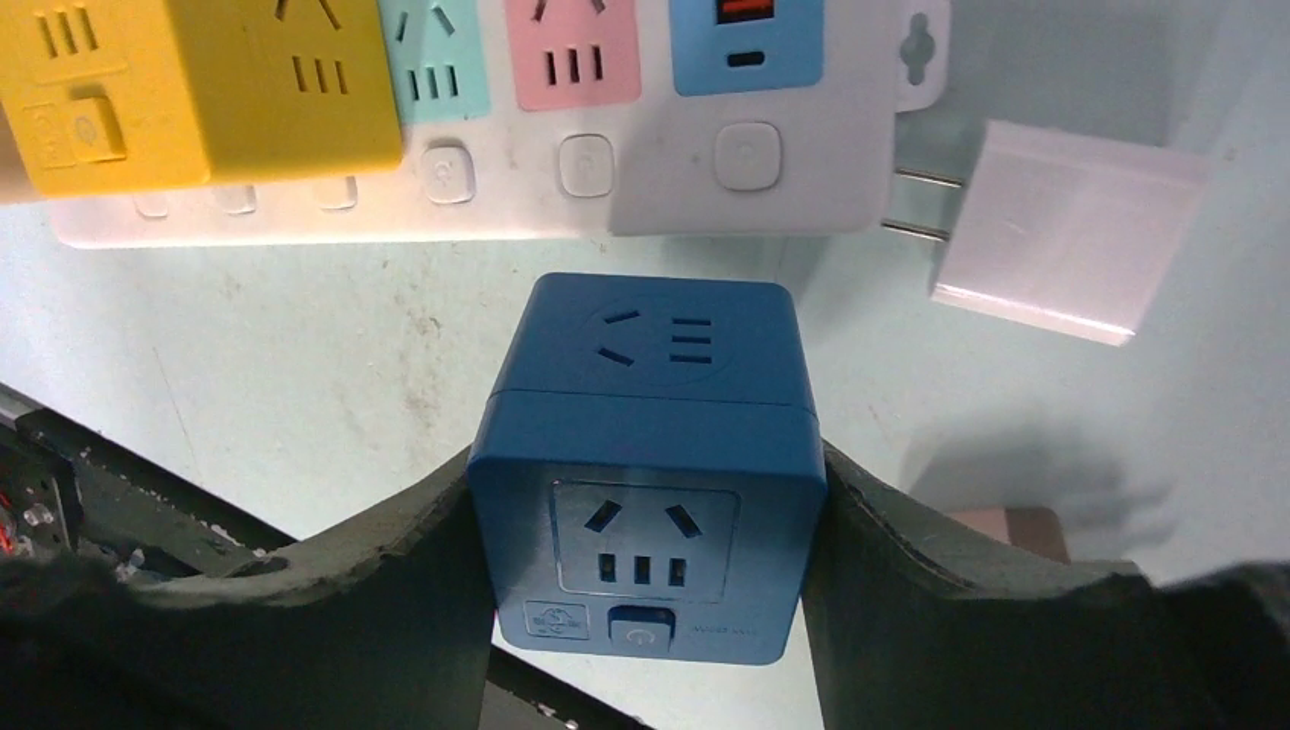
**If I crop a thin strip at a time from the right side, which of the power strip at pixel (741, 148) or the yellow adapter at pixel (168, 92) stays in the picture longer? Return JSON.**
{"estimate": "the yellow adapter"}

**If the gripper is at the image centre, which way, right or left, must it move in the image to reach the yellow adapter? Return JSON.**
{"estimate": "left"}

**If depth is the z coordinate along the optical axis, pointing away from the lens, is the depth of the power strip higher than that of the blue cube plug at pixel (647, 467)? Return JSON.**
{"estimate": "yes"}

